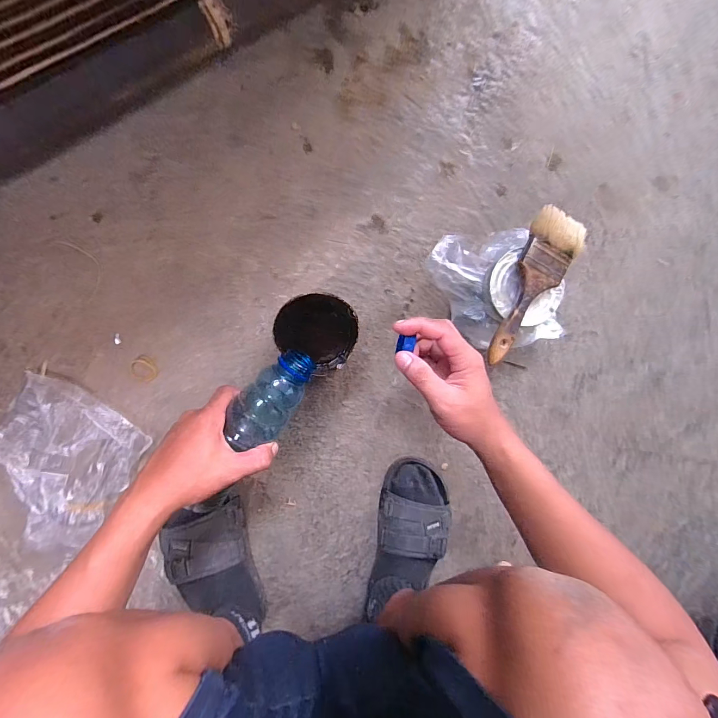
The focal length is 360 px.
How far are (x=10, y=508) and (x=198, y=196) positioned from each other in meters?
0.511

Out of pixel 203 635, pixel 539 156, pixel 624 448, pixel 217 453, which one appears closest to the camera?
pixel 203 635

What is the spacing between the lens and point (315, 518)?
1.863 ft

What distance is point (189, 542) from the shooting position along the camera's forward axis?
1.599 feet

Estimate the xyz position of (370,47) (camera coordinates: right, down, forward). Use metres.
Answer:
(0.017, -0.458, 0.529)

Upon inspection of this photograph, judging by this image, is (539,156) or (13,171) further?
(539,156)

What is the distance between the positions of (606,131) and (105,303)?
0.819 metres

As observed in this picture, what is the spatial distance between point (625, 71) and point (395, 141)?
399 millimetres

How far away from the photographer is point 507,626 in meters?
0.201

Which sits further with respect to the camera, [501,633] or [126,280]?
[126,280]

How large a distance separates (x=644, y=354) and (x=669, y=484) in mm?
245

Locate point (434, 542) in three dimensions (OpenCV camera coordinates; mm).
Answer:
(112, 270, 530)

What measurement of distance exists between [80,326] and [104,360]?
57mm

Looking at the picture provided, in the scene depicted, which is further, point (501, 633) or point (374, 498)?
point (374, 498)

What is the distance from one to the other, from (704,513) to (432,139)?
2.683 feet

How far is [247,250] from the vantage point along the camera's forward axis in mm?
530

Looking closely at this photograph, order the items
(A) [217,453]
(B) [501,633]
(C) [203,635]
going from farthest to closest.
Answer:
(A) [217,453]
(C) [203,635]
(B) [501,633]

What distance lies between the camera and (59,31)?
36.7 centimetres

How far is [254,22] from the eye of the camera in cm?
47.2

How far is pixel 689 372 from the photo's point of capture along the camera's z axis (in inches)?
25.31

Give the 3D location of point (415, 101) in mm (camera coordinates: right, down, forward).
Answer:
(86, -391, 547)

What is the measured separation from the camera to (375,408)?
1.864 feet

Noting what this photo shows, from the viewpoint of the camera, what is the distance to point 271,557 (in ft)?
1.841
